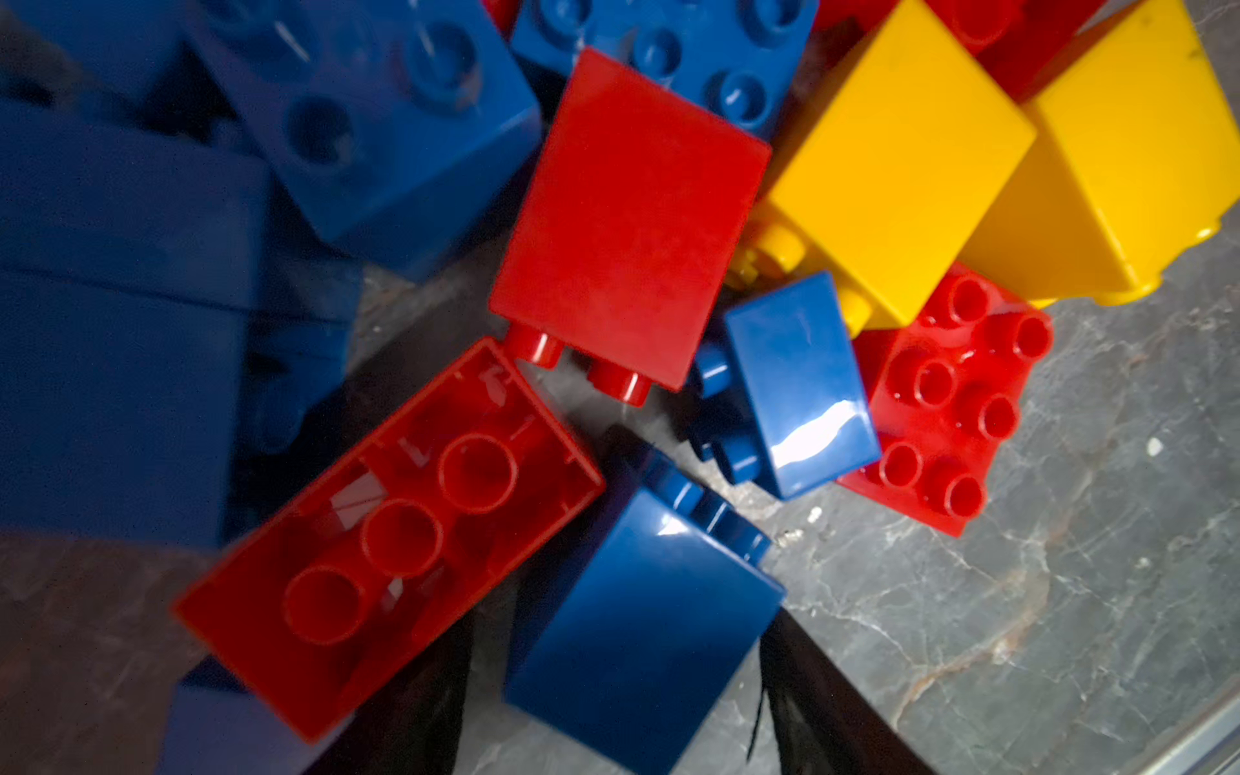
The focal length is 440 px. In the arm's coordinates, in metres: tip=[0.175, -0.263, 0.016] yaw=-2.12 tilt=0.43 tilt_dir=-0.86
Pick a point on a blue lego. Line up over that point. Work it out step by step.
Blue lego: at (648, 604)
Spot straight below the gripper: (615, 628)
Gap right in the picture ≈ 0.002 m
Gap up in the picture ≈ 0.019 m
Picture right, in the arm's axes = (cos(yaw), sin(yaw)) = (cos(-2.12), sin(-2.12)) = (-0.522, -0.853)
Picture up, in the arm's axes = (-sin(yaw), cos(yaw)) = (0.853, -0.522)
Move = gap right * picture right + gap up * picture up = 0.002 * (-0.522, -0.853) + 0.019 * (0.853, -0.522) = (0.015, -0.012) m
New position = tip + move = (0.175, -0.263) + (0.015, -0.012) = (0.190, -0.275) m
Distance to move = sqrt(0.015^2 + (-0.012)^2) = 0.019 m
Lined up already (within 0.02 m)? 0.019 < 0.02, so yes
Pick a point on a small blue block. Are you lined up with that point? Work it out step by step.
Small blue block: at (221, 735)
Spot straight below the gripper: (615, 628)
Gap right in the picture ≈ -0.071 m
Gap up in the picture ≈ -0.006 m
Picture right, in the arm's axes = (cos(yaw), sin(yaw)) = (cos(-2.12), sin(-2.12)) = (-0.522, -0.853)
Picture up, in the arm's axes = (-sin(yaw), cos(yaw)) = (0.853, -0.522)
Move = gap right * picture right + gap up * picture up = -0.071 * (-0.522, -0.853) + (-0.006) * (0.853, -0.522) = (0.032, 0.064) m
New position = tip + move = (0.175, -0.263) + (0.032, 0.064) = (0.207, -0.199) m
Distance to move = sqrt(0.032^2 + 0.064^2) = 0.072 m
Lined up (within 0.02 m)? 0.072 >= 0.02, so no
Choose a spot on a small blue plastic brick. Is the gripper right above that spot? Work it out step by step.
Small blue plastic brick: at (781, 426)
Spot straight below the gripper: (615, 628)
Gap right in the picture ≈ 0.024 m
Gap up in the picture ≈ 0.045 m
Picture right, in the arm's axes = (cos(yaw), sin(yaw)) = (cos(-2.12), sin(-2.12)) = (-0.522, -0.853)
Picture up, in the arm's axes = (-sin(yaw), cos(yaw)) = (0.853, -0.522)
Move = gap right * picture right + gap up * picture up = 0.024 * (-0.522, -0.853) + 0.045 * (0.853, -0.522) = (0.026, -0.044) m
New position = tip + move = (0.175, -0.263) + (0.026, -0.044) = (0.201, -0.307) m
Distance to move = sqrt(0.026^2 + (-0.044)^2) = 0.051 m
Lined up (within 0.02 m)? 0.051 >= 0.02, so no
